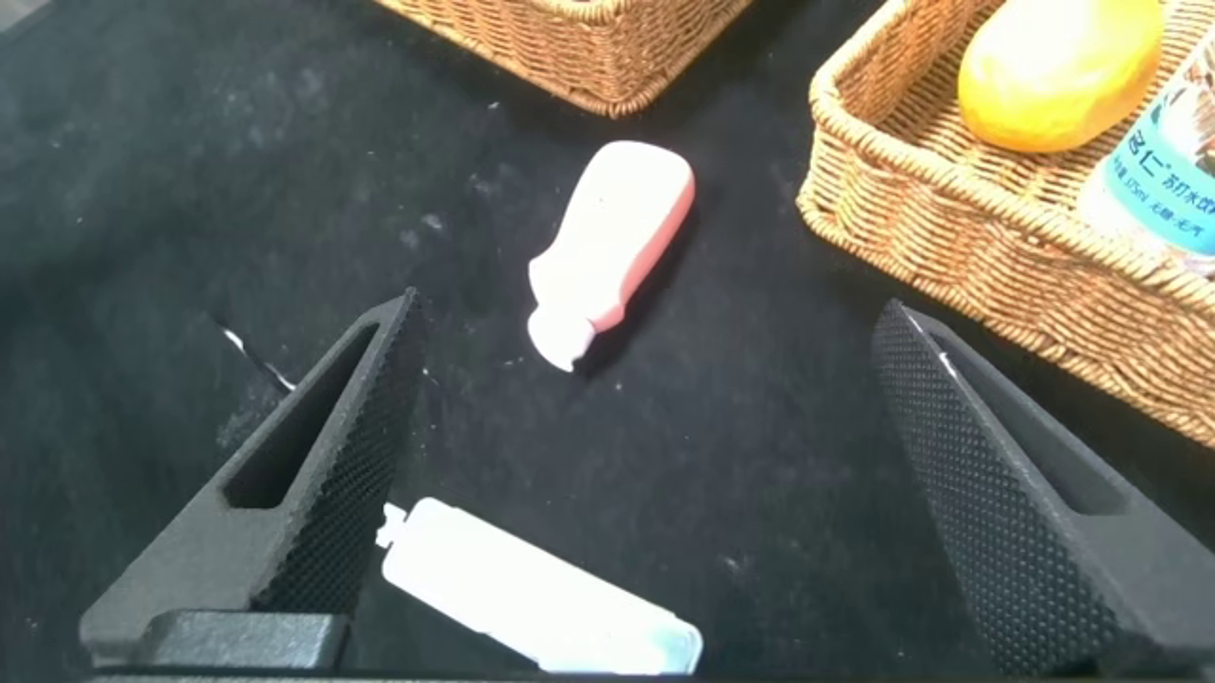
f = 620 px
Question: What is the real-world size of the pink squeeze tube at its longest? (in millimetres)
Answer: 115

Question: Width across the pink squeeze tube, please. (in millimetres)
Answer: 48

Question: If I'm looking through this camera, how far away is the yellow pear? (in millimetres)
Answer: 238

